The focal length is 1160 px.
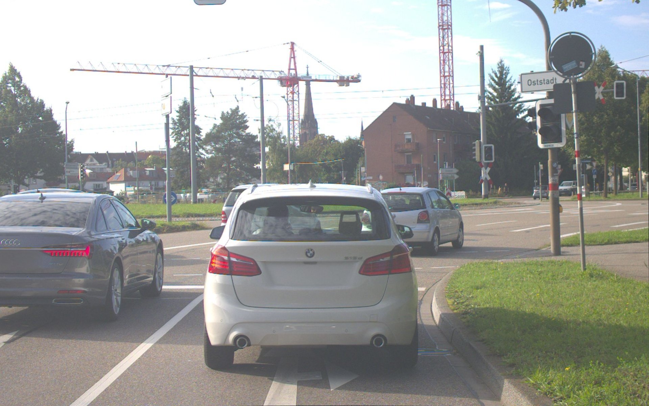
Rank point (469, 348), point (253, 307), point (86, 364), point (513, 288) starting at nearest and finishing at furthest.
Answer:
point (253, 307), point (86, 364), point (469, 348), point (513, 288)

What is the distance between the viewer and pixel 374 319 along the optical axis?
885 centimetres

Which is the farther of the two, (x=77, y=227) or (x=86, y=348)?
(x=77, y=227)

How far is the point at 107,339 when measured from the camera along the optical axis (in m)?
11.7

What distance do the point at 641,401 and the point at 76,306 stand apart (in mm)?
6625

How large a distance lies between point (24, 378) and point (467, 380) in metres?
3.59

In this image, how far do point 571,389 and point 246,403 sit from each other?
230 cm

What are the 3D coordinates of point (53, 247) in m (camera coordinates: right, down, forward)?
(-2.78, 0.50, 11.99)

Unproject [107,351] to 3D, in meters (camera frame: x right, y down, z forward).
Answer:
(-2.03, 1.43, 10.96)

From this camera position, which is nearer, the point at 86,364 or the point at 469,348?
the point at 86,364

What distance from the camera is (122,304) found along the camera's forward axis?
42.8 ft

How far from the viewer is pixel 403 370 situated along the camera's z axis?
30.7 feet

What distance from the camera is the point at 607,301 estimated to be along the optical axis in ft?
42.7

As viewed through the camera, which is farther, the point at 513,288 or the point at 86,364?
the point at 513,288

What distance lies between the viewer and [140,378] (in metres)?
9.34

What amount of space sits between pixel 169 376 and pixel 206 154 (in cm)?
6160

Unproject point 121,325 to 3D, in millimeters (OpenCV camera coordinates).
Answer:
(-2227, 1395, 12812)

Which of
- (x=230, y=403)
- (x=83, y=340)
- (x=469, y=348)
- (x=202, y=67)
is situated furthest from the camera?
(x=202, y=67)

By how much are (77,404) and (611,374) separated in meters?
3.80

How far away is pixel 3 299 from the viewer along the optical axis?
11.9 m

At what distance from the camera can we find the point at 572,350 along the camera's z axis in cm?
926

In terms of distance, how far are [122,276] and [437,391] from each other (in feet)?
17.5

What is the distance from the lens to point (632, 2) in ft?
34.2
